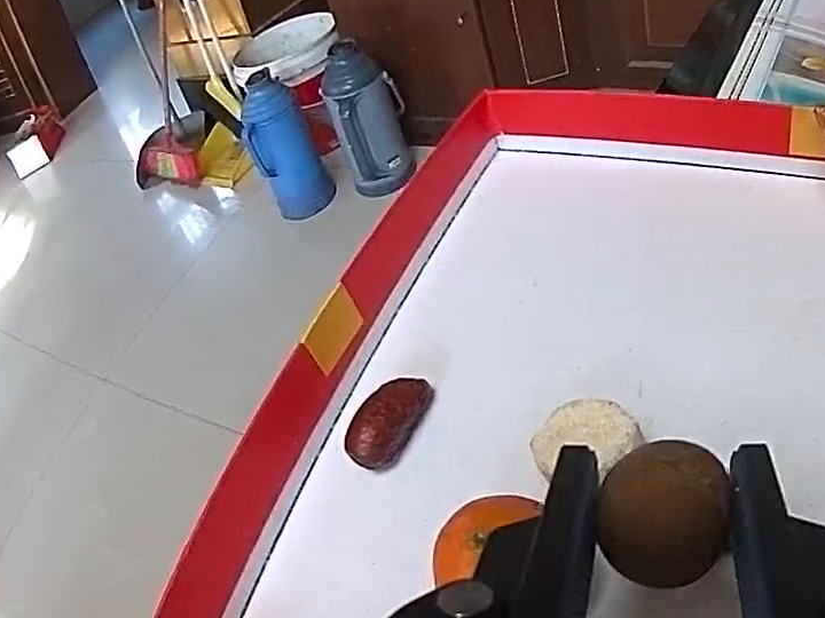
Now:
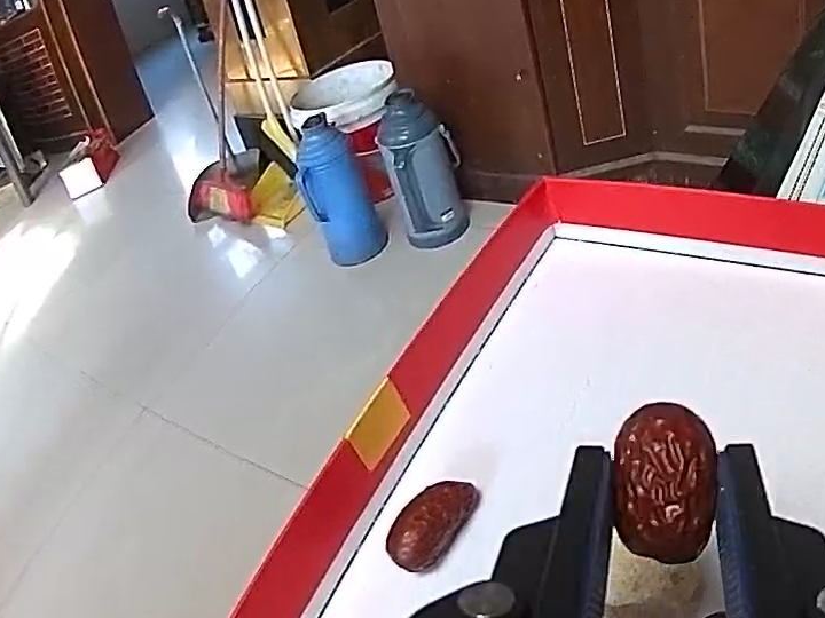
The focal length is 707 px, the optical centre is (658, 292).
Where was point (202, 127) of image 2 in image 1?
[146, 94]
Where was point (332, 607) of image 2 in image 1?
[295, 516]
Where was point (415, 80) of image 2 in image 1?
[356, 30]
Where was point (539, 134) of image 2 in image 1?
[482, 76]
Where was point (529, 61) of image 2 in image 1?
[470, 4]
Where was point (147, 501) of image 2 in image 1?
[114, 473]
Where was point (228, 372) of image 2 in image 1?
[185, 335]
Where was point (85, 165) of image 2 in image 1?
[31, 143]
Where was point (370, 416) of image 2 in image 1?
[324, 319]
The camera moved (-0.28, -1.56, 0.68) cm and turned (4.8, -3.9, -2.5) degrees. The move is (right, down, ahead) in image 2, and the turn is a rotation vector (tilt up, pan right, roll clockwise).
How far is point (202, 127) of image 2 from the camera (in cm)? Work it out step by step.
In image 1: (146, 94)
Lens distortion: too large to triangulate
Depth by eye ~ 246.0 cm
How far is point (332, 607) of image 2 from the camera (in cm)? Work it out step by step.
In image 1: (295, 516)
Lens distortion: too large to triangulate
Depth by eye ~ 17.0 cm
